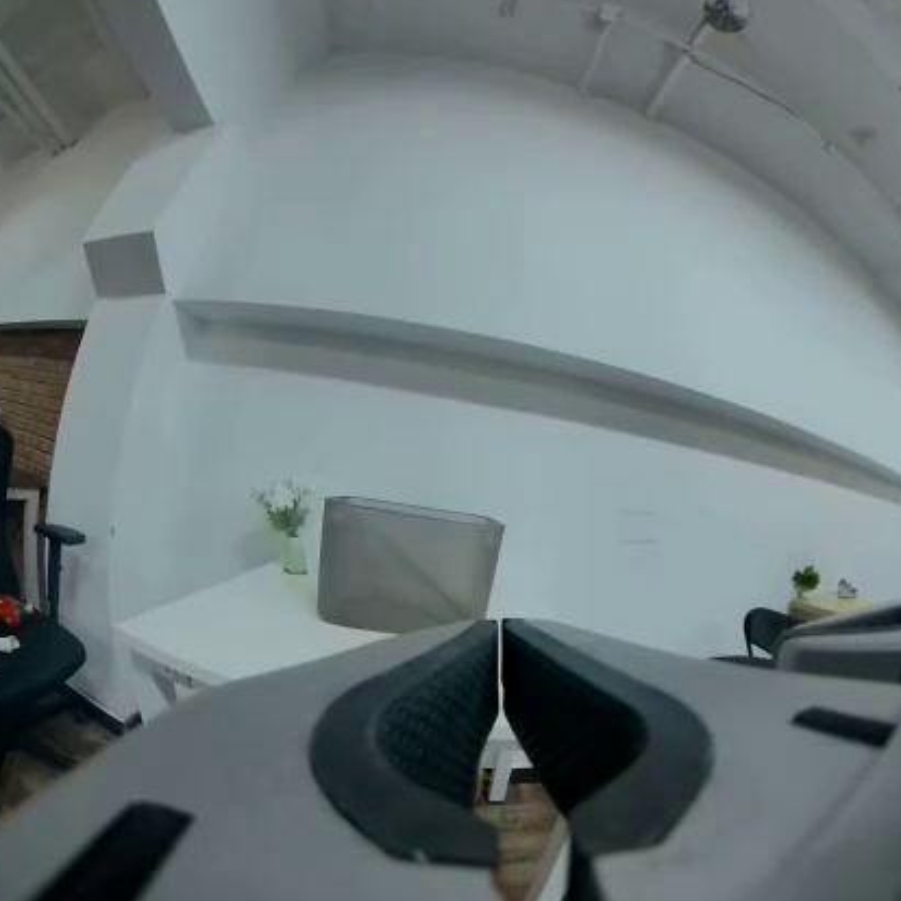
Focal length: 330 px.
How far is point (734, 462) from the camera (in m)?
1.168
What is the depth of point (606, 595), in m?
1.029
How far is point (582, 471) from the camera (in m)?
1.046
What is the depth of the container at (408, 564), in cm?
61.3
